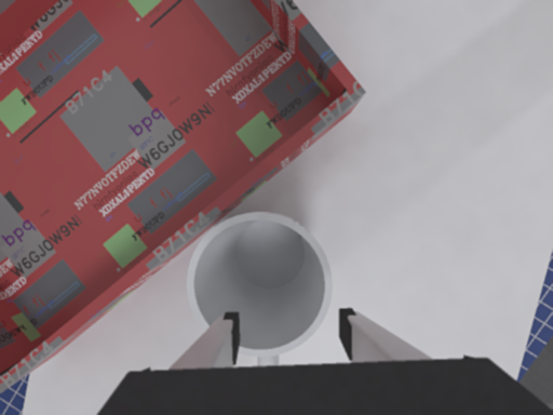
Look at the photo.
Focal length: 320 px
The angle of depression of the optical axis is 86°.
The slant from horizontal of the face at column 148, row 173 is 0°.
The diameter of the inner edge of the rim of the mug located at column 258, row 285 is 6.8 cm.
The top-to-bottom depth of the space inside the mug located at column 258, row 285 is 8.5 cm.
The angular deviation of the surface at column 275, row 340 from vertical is 2°.
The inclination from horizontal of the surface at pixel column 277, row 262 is 0°.
